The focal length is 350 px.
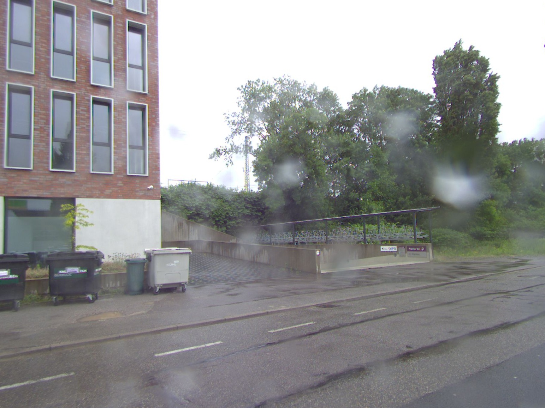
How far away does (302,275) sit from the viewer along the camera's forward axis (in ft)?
52.4

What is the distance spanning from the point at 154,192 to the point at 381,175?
35.6 meters

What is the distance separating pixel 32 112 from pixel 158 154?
183 inches

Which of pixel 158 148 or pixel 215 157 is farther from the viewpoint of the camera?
pixel 215 157

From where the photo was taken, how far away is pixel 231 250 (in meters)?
22.3

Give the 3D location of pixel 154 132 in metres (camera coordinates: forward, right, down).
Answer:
(14.42, -5.00, -2.93)

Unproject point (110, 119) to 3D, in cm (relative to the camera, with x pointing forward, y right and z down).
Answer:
(1342, -643, -321)

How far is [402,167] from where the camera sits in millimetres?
46855

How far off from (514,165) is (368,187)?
186 feet

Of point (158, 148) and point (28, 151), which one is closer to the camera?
point (28, 151)

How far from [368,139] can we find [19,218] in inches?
2105

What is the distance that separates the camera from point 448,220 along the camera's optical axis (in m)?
48.3

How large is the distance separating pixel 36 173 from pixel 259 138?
30468 millimetres

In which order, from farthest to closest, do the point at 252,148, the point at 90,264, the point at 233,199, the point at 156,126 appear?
the point at 252,148
the point at 233,199
the point at 156,126
the point at 90,264

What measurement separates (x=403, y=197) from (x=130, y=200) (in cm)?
3803

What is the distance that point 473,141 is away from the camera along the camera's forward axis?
45522 millimetres

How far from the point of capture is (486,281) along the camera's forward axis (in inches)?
415

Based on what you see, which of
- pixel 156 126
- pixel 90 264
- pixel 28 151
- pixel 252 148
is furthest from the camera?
pixel 252 148

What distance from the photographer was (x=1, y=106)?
11.5 metres

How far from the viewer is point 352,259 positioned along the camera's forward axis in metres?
24.4

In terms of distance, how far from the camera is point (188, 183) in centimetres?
4236

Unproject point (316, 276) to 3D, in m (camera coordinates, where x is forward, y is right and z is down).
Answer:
(15.37, 1.89, 3.05)

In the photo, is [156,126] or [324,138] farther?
[324,138]
